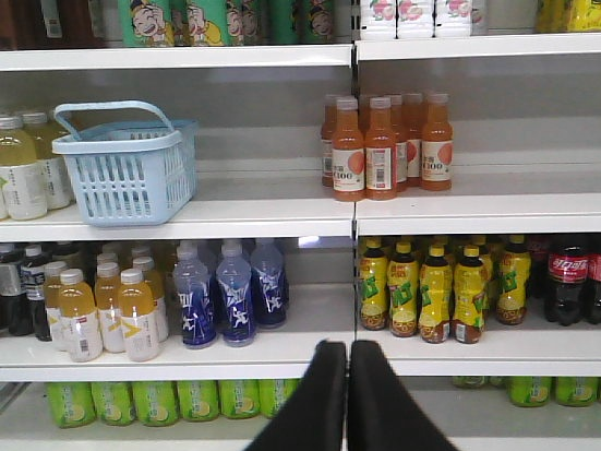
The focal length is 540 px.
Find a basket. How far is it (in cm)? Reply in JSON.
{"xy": [132, 171], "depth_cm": 91.1}
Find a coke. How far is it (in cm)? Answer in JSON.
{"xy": [568, 262], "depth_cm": 112.6}
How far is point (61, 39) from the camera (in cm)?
111.6
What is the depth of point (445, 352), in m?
1.089
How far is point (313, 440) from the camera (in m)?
0.077
